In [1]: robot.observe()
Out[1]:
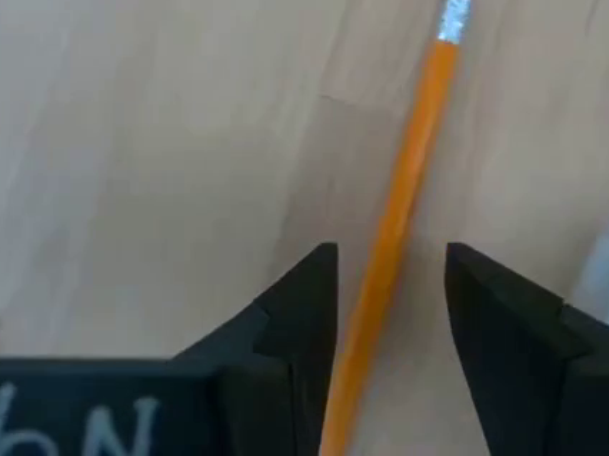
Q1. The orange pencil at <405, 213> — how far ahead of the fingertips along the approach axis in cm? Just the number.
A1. 1.5

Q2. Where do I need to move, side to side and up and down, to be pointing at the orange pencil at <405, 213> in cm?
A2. 0.6 to the right, 1.1 up

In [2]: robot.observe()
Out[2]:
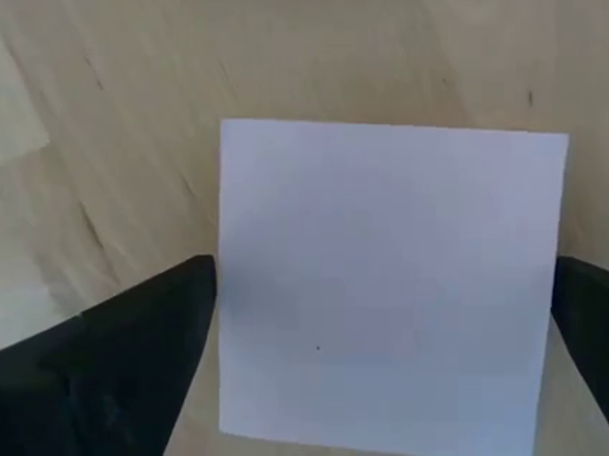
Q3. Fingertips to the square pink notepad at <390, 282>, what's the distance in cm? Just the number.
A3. 0.3

